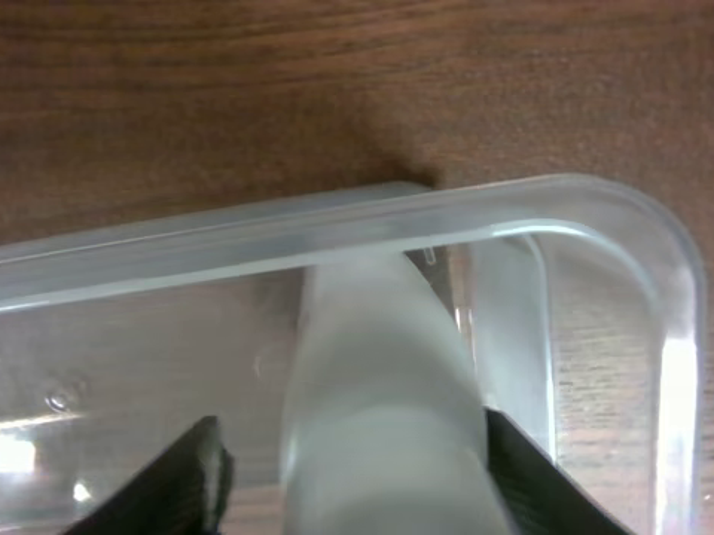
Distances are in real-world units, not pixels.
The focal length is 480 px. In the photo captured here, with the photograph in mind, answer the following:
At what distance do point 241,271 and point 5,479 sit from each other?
0.133 meters

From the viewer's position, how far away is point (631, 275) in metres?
0.174

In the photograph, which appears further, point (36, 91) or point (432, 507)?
point (36, 91)

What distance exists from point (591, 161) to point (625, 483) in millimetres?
133

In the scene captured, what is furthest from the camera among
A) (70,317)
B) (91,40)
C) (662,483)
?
(662,483)

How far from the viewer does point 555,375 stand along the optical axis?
0.184 meters

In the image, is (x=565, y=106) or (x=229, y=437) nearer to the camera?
(x=565, y=106)

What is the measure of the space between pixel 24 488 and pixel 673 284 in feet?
0.851

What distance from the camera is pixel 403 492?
0.062 metres

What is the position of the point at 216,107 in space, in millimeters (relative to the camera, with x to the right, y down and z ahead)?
(-45, -51, 151)

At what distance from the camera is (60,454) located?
18.2 centimetres

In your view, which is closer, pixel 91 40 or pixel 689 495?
pixel 91 40

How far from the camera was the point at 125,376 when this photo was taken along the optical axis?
0.571ft

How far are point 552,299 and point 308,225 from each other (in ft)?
0.296

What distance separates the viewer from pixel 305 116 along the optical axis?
0.153 m

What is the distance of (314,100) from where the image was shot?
0.499 feet

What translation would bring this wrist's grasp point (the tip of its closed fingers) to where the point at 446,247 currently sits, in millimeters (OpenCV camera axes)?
(35, -41, 67)

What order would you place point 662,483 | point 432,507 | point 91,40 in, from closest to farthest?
point 432,507, point 91,40, point 662,483

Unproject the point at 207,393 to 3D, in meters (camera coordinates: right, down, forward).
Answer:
(-0.056, 0.047, 0.178)

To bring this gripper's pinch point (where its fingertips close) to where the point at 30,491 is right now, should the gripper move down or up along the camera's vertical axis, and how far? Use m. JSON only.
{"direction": "down", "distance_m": 0.056}

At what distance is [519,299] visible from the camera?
17.2 cm

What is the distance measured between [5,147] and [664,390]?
250 millimetres

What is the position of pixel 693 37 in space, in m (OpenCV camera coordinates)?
(0.104, -0.071, 0.154)

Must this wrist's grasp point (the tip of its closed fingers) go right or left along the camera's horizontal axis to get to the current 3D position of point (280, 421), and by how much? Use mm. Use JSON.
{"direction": "left", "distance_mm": 24}

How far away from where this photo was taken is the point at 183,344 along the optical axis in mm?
172

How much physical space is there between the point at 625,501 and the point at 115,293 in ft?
0.713

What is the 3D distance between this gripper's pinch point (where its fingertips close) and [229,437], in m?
0.104
